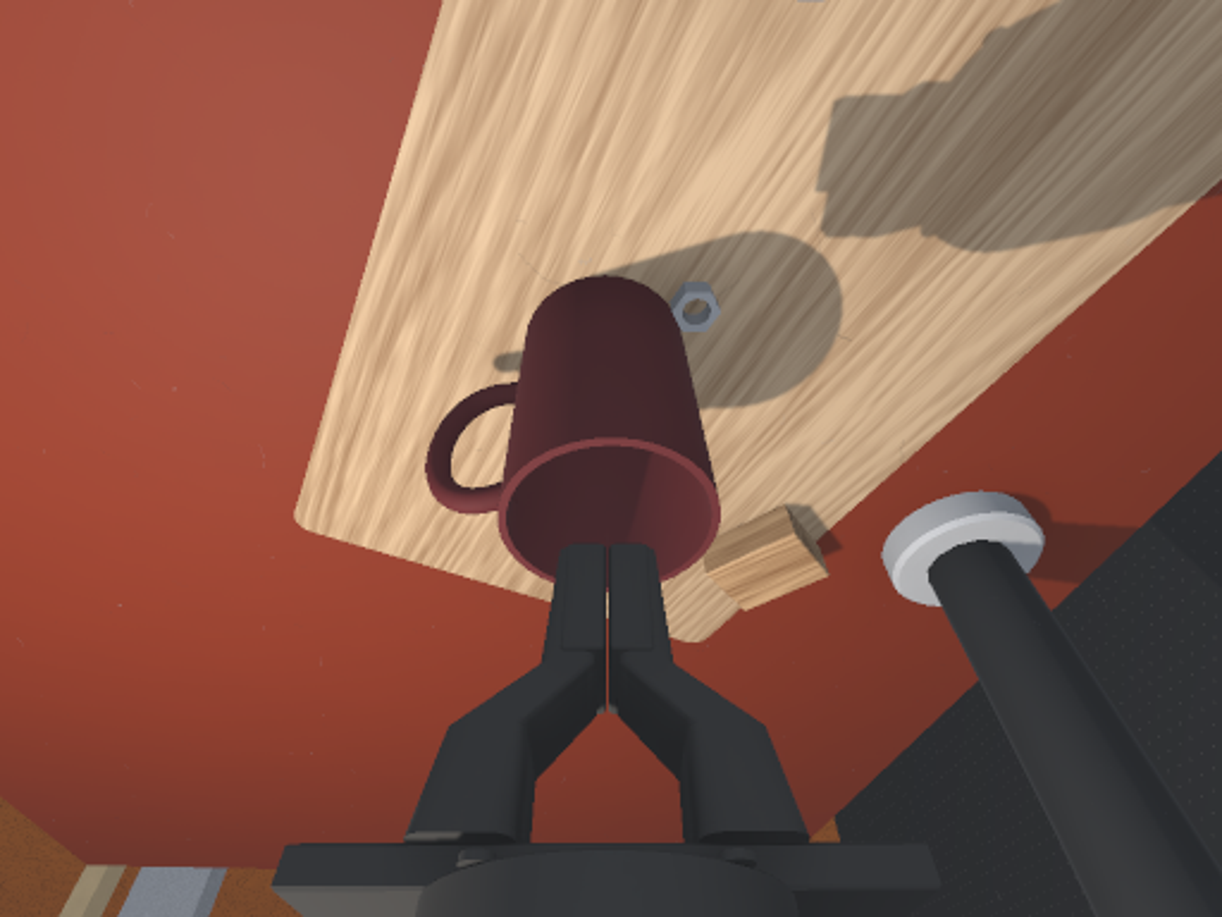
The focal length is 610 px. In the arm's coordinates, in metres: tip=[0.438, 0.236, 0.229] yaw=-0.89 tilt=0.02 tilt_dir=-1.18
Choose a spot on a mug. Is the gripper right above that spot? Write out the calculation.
Mug: at (581, 399)
Going straight down, the gripper lands at: (599, 271)
Error right in the image ~ -0.008 m
Error up in the image ~ -0.003 m
Image right, in the arm's axes = (cos(yaw), sin(yaw)) = (cos(-0.89), sin(-0.89)) = (0.629, -0.777)
Image up, in the arm's axes = (-sin(yaw), cos(yaw)) = (0.777, 0.629)
Move = error right * image right + error up * image up = -0.008 * (0.629, -0.777) + (-0.003) * (0.777, 0.629) = (-0.007, 0.004) m
Goal = tip + move = (0.438, 0.236) + (-0.007, 0.004) = (0.431, 0.240) m
Length of the move = sqrt((-0.007)**2 + 0.004**2) = 0.008 m
Lined up (within 0.02 m)? 0.008 < 0.02, so yes
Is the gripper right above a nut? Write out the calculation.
Nut: at (698, 318)
Going straight down, the gripper lands at: (599, 271)
Error right in the image ~ 0.045 m
Error up in the image ~ -0.021 m
Image right, in the arm's axes = (cos(yaw), sin(yaw)) = (cos(-0.89), sin(-0.89)) = (0.629, -0.777)
Image up, in the arm's axes = (-sin(yaw), cos(yaw)) = (0.777, 0.629)
Move = error right * image right + error up * image up = 0.045 * (0.629, -0.777) + (-0.021) * (0.777, 0.629) = (0.012, -0.048) m
Goal = tip + move = (0.438, 0.236) + (0.012, -0.048) = (0.450, 0.188) m
Length of the move = sqrt(0.012**2 + (-0.048)**2) = 0.049 m
Lined up (within 0.02 m)? 0.049 >= 0.02, so no
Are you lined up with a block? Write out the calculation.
Block: at (764, 559)
Going straight down, the gripper lands at: (599, 271)
Error right in the image ~ 0.097 m
Error up in the image ~ -0.170 m
Image right, in the arm's axes = (cos(yaw), sin(yaw)) = (cos(-0.89), sin(-0.89)) = (0.629, -0.777)
Image up, in the arm's axes = (-sin(yaw), cos(yaw)) = (0.777, 0.629)
Move = error right * image right + error up * image up = 0.097 * (0.629, -0.777) + (-0.170) * (0.777, 0.629) = (-0.071, -0.182) m
Goal = tip + move = (0.438, 0.236) + (-0.071, -0.182) = (0.367, 0.054) m
Length of the move = sqrt((-0.071)**2 + (-0.182)**2) = 0.195 m
Lined up (within 0.02 m)? 0.195 >= 0.02, so no
